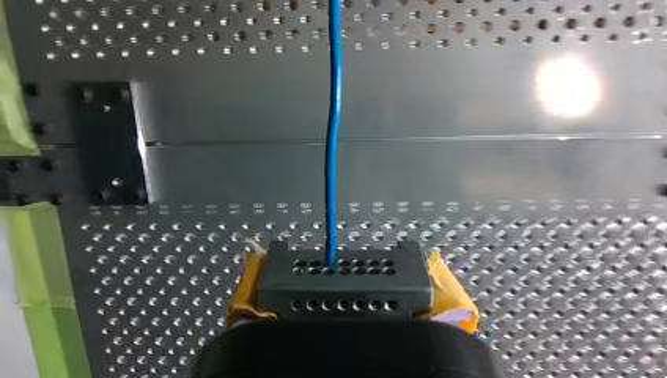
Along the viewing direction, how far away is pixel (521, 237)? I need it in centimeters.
38.6 centimeters.
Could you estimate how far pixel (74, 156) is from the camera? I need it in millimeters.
391 millimeters.
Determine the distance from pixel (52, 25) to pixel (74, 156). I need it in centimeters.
10.1 centimeters.
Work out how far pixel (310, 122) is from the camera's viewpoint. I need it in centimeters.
37.1 centimeters.
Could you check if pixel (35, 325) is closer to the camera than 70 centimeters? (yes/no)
Yes.
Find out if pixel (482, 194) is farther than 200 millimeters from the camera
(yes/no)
Yes.
